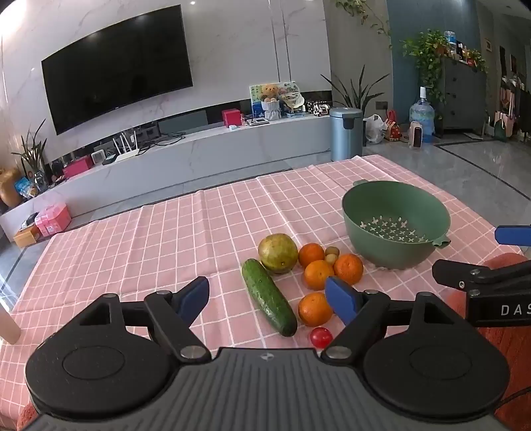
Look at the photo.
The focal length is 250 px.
the large yellow-green fruit seen at (x=278, y=253) span across: 59 millimetres
width of the cucumber seen at (x=269, y=297) in scene: 38 millimetres
farther from camera (the green colander seen at (x=395, y=212) vs the large yellow-green fruit seen at (x=278, y=253)): The green colander
the tablecloth seen at (x=149, y=239) depth estimate: 525 millimetres
the red cherry tomato seen at (x=321, y=337) compared to the cucumber seen at (x=269, y=297), nearer: The red cherry tomato
